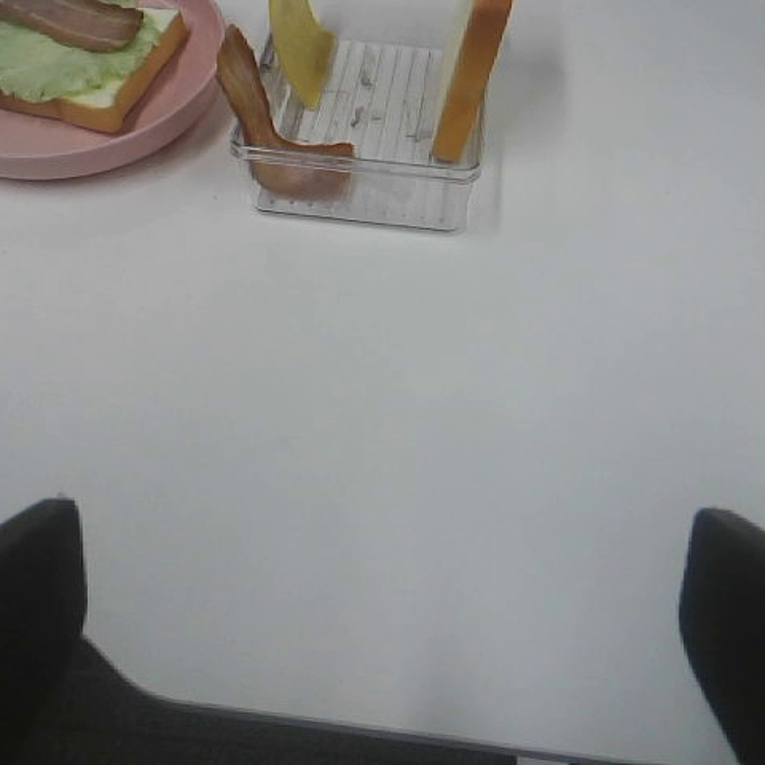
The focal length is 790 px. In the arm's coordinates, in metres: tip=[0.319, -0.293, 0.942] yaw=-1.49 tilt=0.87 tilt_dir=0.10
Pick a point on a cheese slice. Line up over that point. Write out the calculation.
Cheese slice: at (470, 54)
Going straight down, the gripper lands at: (391, 705)
Error right in the picture ≈ 0.043 m
Error up in the picture ≈ 0.308 m
Picture right, in the arm's axes = (cos(yaw), sin(yaw)) = (cos(-1.49), sin(-1.49)) = (0.081, -0.997)
Picture up, in the arm's axes = (-sin(yaw), cos(yaw)) = (0.997, 0.081)
Move = error right · picture right + error up · picture up = 0.043 · (0.081, -0.997) + 0.308 · (0.997, 0.081) = (0.311, -0.018) m
New position = tip + move = (0.319, -0.293) + (0.311, -0.018) = (0.630, -0.311) m
Length of the move = √(0.311² + (-0.018)²) = 0.312 m
Lined up to begin with (within 0.02 m)? 0.312 ≥ 0.02, so no
